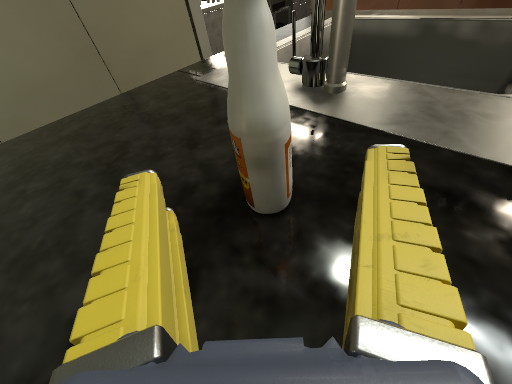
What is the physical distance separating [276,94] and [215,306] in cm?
17.9

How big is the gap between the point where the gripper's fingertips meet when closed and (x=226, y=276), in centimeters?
10.6

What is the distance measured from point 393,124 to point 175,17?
4.928 ft

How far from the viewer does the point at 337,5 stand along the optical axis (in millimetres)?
342

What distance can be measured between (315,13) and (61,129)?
0.55 m

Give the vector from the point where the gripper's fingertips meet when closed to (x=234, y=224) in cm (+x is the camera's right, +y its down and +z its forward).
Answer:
(-2.7, 3.9, 10.1)

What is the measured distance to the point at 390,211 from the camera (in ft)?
0.27

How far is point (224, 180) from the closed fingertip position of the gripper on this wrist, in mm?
161

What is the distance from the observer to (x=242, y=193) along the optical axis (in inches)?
11.00

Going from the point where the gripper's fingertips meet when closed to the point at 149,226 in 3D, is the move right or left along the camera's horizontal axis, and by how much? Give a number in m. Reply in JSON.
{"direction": "left", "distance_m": 0.048}

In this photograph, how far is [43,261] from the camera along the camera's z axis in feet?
0.81

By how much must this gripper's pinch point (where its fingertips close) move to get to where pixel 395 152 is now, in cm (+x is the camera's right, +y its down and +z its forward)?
(6.8, -1.7, -3.1)

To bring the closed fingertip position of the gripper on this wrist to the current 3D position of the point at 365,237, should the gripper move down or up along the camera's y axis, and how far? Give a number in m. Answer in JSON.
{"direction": "down", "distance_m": 0.019}

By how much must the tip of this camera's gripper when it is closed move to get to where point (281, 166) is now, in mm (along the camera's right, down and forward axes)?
(19, -20, 57)

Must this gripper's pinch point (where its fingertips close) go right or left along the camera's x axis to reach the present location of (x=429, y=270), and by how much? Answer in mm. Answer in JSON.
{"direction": "right", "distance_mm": 44}

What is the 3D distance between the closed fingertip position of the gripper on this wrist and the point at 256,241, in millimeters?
99

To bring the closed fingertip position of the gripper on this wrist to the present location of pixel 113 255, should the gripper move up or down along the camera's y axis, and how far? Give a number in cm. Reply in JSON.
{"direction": "down", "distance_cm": 2.7}

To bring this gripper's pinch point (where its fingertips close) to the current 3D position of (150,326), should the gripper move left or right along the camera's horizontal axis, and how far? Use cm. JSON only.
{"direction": "left", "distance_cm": 3.1}

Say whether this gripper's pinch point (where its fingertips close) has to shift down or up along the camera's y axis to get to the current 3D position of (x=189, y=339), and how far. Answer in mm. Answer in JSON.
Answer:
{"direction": "down", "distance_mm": 59}

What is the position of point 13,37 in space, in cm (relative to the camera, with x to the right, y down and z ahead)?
(-99.4, -63.3, 92.6)
